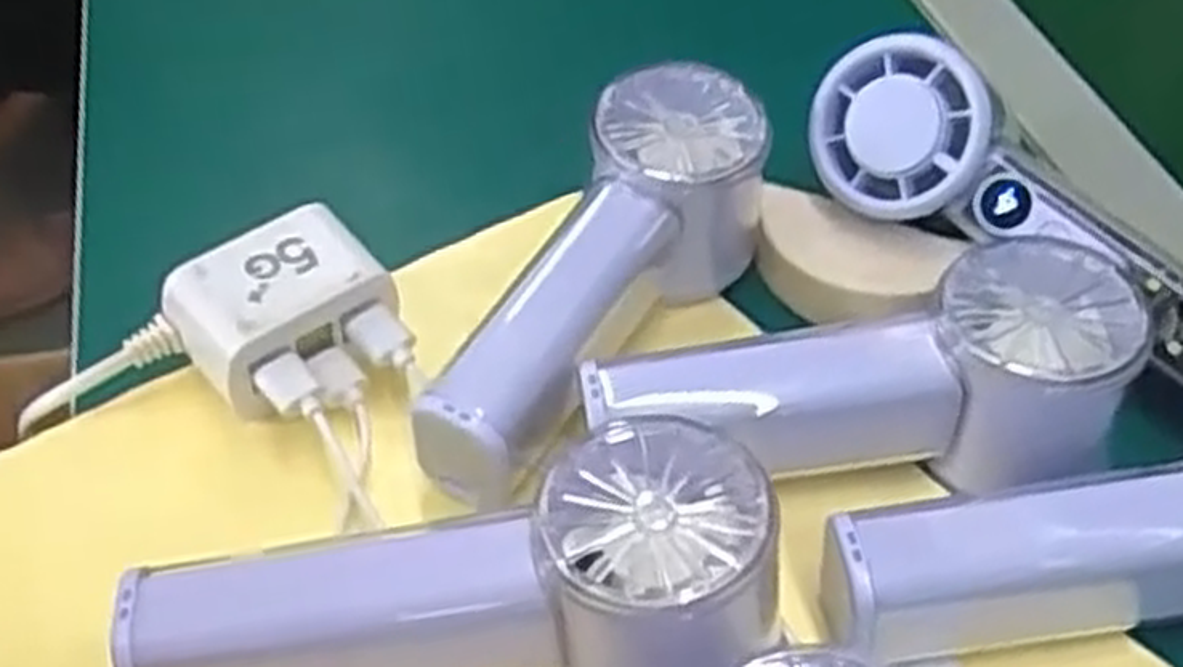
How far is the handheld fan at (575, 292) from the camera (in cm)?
37.0
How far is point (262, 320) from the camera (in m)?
0.356
